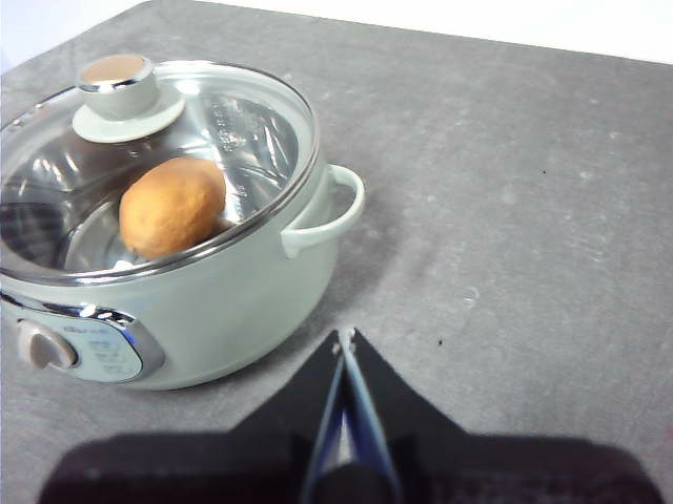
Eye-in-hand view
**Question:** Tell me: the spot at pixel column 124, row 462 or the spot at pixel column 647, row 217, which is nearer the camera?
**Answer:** I'd say the spot at pixel column 124, row 462.

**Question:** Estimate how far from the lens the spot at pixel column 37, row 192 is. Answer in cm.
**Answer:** About 35.4 cm from the camera.

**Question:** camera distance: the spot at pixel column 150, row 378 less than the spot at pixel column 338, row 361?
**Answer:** No

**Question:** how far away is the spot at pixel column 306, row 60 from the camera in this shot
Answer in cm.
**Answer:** Around 70.8 cm.

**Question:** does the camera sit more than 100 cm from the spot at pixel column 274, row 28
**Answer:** No

